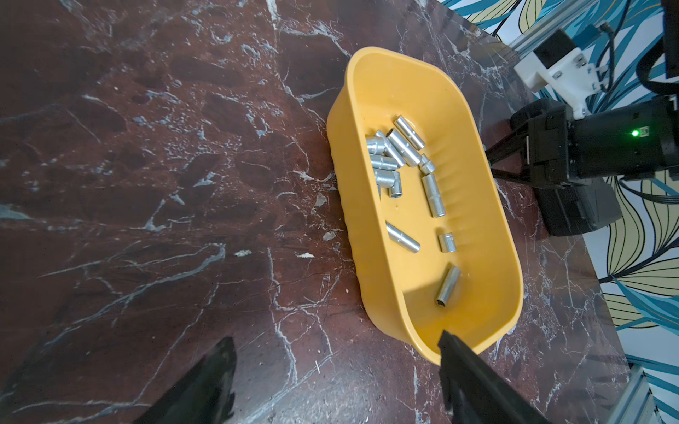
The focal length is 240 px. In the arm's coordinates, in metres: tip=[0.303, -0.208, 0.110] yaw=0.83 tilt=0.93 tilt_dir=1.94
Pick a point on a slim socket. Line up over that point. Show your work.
Slim socket: pixel (453, 272)
Spot straight below the gripper: (271, 324)
Error right in the image ~ 0.196 m
Error up in the image ~ 0.041 m
Image right, in the arm's axes = (cos(yaw), sin(yaw)) = (cos(0.83), sin(0.83)) = (0.675, 0.738)
Image up, in the arm's axes = (-sin(yaw), cos(yaw)) = (-0.738, 0.675)
Move = error right * image right + error up * image up = 0.196 * (0.675, 0.738) + 0.041 * (-0.738, 0.675) = (0.102, 0.172) m
Goal = tip + move = (0.303, -0.208) + (0.102, 0.172) = (0.405, -0.036) m
Distance to move = sqrt(0.102**2 + 0.172**2) = 0.200 m
Already lined up (within 0.02 m)? 0.200 >= 0.02, so no
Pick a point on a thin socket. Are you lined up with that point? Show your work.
Thin socket: pixel (401, 124)
Spot straight below the gripper: (271, 324)
Error right in the image ~ 0.134 m
Error up in the image ~ 0.201 m
Image right, in the arm's axes = (cos(yaw), sin(yaw)) = (cos(0.83), sin(0.83)) = (0.675, 0.738)
Image up, in the arm's axes = (-sin(yaw), cos(yaw)) = (-0.738, 0.675)
Move = error right * image right + error up * image up = 0.134 * (0.675, 0.738) + 0.201 * (-0.738, 0.675) = (-0.058, 0.235) m
Goal = tip + move = (0.303, -0.208) + (-0.058, 0.235) = (0.245, 0.027) m
Distance to move = sqrt((-0.058)**2 + 0.235**2) = 0.242 m
Lined up (within 0.02 m)? 0.242 >= 0.02, so no
